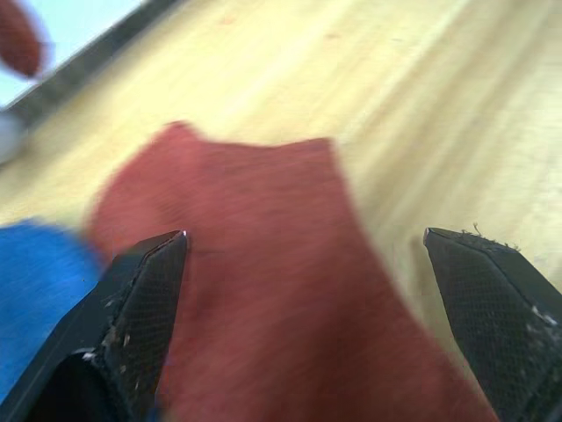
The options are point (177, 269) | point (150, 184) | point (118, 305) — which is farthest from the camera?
point (150, 184)

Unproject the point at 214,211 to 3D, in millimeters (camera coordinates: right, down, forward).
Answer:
(-21, 1, 115)

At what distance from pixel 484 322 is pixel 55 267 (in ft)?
0.378

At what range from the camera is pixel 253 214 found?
11.2 centimetres

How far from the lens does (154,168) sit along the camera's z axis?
13.2cm

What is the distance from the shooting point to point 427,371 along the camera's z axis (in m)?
0.083

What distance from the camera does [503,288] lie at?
0.067 meters

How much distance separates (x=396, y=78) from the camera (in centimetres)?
14.5

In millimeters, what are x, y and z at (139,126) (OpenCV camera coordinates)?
(-59, -35, 144)

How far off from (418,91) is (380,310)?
0.308ft

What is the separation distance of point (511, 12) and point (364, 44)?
2.58 inches

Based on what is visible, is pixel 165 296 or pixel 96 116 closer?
pixel 165 296

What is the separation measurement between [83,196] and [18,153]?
37 mm

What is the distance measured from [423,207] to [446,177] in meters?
0.016

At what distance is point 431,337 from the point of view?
90 millimetres

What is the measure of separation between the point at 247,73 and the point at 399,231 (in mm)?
97

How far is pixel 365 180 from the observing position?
12.6 cm

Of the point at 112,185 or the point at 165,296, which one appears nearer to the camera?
the point at 165,296

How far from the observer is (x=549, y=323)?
2.22 inches

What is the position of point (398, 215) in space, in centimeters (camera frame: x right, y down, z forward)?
(4.1, 0.2, 11.7)

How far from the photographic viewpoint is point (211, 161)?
13.0 cm

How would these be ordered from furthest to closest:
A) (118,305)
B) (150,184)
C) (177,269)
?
(150,184)
(177,269)
(118,305)

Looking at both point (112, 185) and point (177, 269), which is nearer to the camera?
point (177, 269)
